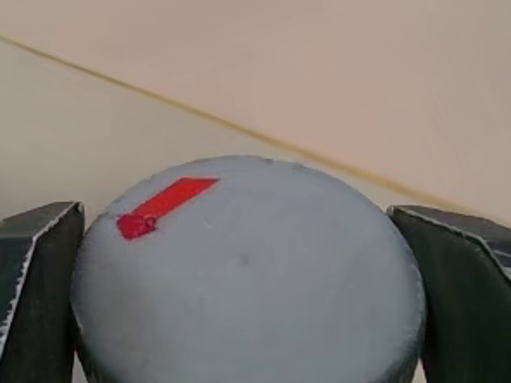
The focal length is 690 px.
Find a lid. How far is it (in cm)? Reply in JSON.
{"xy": [246, 299], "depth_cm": 8.4}
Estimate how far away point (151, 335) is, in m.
0.081
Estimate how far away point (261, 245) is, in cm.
9.2
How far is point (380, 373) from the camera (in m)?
0.076
